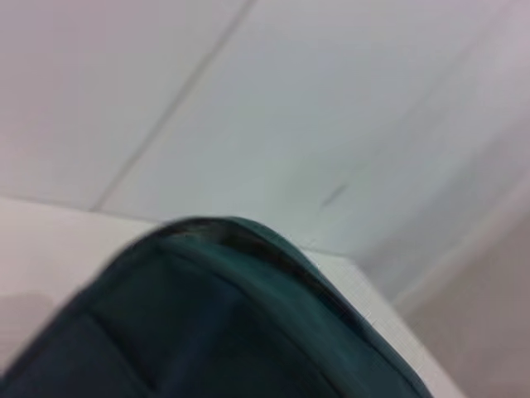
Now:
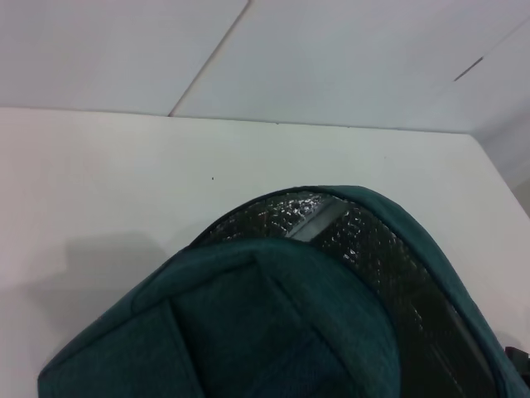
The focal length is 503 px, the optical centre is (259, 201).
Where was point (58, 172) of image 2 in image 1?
out of view
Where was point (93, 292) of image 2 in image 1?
[19, 343]
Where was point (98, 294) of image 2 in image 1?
[24, 346]
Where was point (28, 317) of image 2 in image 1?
out of view
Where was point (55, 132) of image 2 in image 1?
out of view
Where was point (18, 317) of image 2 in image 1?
out of view
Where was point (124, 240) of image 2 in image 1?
[46, 306]
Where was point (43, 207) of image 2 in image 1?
out of view
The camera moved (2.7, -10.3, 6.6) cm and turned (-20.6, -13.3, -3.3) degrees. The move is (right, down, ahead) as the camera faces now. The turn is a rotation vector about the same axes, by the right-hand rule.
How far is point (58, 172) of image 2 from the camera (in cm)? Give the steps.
Same point in image 1: out of view, so can't triangulate
Depth by eye ≈ 35.7 cm
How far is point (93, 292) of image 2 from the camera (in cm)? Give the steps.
Same point in image 1: (19, 343)
Lens distortion: small
Without the rotation = (19, 343) rotated by (20.6, 13.3, 3.3) degrees = (154, 145)
Shift in y = 145 - 292 = -147 px
Pixels from centre = 145 - 201 = -56 px
Depth = (focal length × move down - pixels from centre × move ahead) / shift = (503 × (-10.3) - (-56) × 6.6) / (-147) = (-5180.9 - (-369.6)) / (-147) = -4811.3 / (-147) = 32.7 cm
